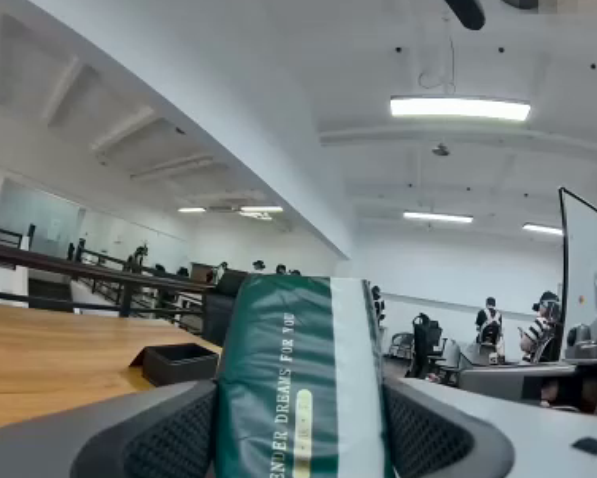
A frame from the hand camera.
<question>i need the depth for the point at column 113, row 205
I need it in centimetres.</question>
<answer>578.7 cm or so.</answer>
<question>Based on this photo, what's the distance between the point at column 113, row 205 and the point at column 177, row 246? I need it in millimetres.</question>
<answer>Close to 2215 mm.</answer>
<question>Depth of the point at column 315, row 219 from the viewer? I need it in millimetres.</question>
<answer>It's 3647 mm away.</answer>
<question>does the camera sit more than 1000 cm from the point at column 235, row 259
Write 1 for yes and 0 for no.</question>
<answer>0</answer>
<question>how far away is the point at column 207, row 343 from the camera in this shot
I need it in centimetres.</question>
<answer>Approximately 109.9 cm.</answer>
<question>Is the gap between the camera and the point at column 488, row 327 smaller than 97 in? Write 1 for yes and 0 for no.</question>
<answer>0</answer>
